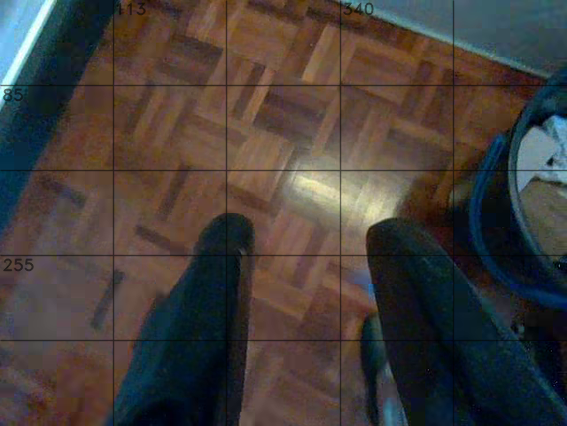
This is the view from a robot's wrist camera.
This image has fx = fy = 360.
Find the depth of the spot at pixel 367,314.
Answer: I'd estimate 0.631 m.
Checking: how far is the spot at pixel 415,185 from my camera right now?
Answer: I'd estimate 0.644 m.
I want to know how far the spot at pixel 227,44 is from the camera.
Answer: Around 0.716 m.
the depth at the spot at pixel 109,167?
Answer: Approximately 0.721 m.
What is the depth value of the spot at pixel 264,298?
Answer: Its depth is about 0.654 m.
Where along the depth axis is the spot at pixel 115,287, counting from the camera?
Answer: About 0.690 m.
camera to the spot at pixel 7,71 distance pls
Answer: 0.658 m, roughly.
